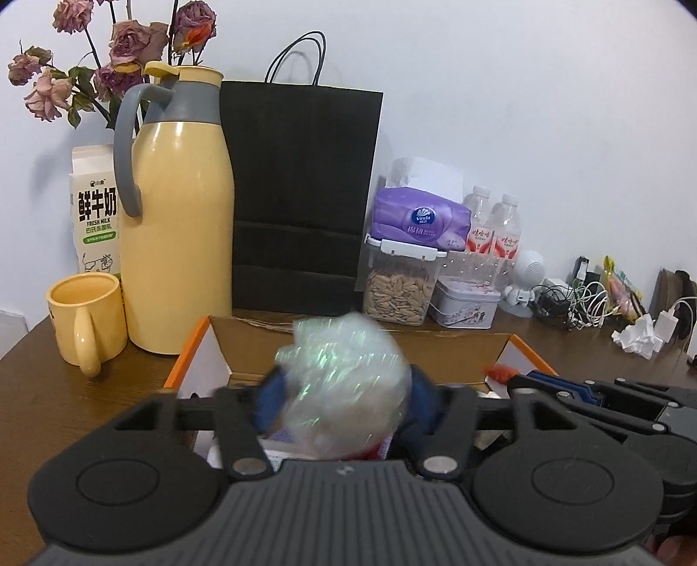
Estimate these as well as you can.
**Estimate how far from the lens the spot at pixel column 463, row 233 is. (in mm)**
Approx. 421 mm

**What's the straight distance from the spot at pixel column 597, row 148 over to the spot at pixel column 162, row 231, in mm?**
Approx. 852 mm

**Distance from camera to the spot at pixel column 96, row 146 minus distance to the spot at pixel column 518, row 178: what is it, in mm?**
Approx. -228 mm

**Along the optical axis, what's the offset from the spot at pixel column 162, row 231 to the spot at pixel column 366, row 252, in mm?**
Approx. 201 mm

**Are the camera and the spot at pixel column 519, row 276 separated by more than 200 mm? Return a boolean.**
True

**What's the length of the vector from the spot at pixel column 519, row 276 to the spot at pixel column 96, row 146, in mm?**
Approx. 756 mm

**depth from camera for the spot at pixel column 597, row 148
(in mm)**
Approx. 532 mm

